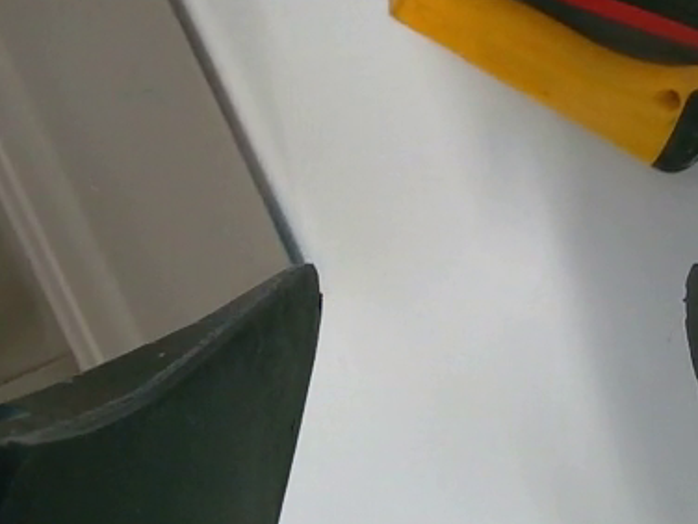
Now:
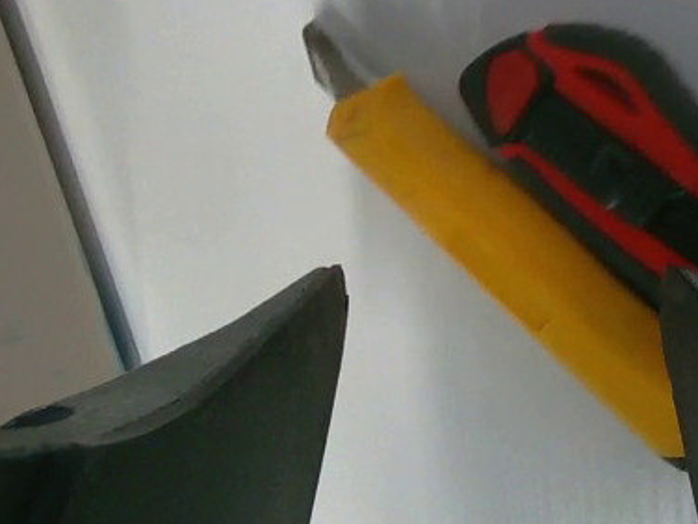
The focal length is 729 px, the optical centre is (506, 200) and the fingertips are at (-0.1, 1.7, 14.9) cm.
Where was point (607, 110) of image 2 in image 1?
out of view
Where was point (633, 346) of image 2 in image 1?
[603, 78]
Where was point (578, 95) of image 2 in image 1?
out of view
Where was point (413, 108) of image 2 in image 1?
out of view
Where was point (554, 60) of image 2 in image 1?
out of view
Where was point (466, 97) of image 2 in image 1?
out of view
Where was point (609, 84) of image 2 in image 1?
out of view
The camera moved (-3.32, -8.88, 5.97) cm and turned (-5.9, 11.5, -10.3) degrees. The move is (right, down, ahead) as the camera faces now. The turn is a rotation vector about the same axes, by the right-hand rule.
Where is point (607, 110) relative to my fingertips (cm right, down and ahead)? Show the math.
In image 1: out of view, so can't triangulate
Depth by eye ≈ 14.8 cm
Right of the camera = (x - centre x) · depth / focal length = (607 - 506) · 14.8 / 729 = 2.1 cm
Down from the camera = (y - centre y) · depth / focal length = (110 - 200) · 14.8 / 729 = -1.8 cm
From the fingertips = (right, down, depth) - fingertips = (2.1, -1.8, 14.8) - (-0.1, 1.7, 14.9) = (2.2, -3.5, -0.1) cm
Would the fingertips close on that exact spot? no
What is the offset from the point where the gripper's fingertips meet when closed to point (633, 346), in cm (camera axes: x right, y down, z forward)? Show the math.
In image 1: (603, 78)
Lens distortion: small
Corrected for the turn = (603, 78) rotated by (5.9, -11.5, 10.3) degrees = (485, 7)
Disparity in y = 7 - 346 = -339 px
Pixels from centre = 7 - 200 = -193 px
Depth = (focal length · move down - pixels from centre · move ahead) / disparity = (729 · (-8.88) - (-193) · 5.97) / (-339) = (-6473.52 - (-1152.21)) / (-339) = -5321.31 / (-339) = 15.7 cm
Right of the camera = (x - centre x) · depth / focal length = (633 - 506) · 15.7 / 729 = 2.7 cm
Down from the camera = (y - centre y) · depth / focal length = (346 - 200) · 15.7 / 729 = 3.1 cm
From the fingertips = (right, down, depth) - fingertips = (2.7, 3.1, 15.7) - (-0.1, 1.7, 14.9) = (2.8, 1.4, 0.8) cm
Would the fingertips close on that exact spot? maybe
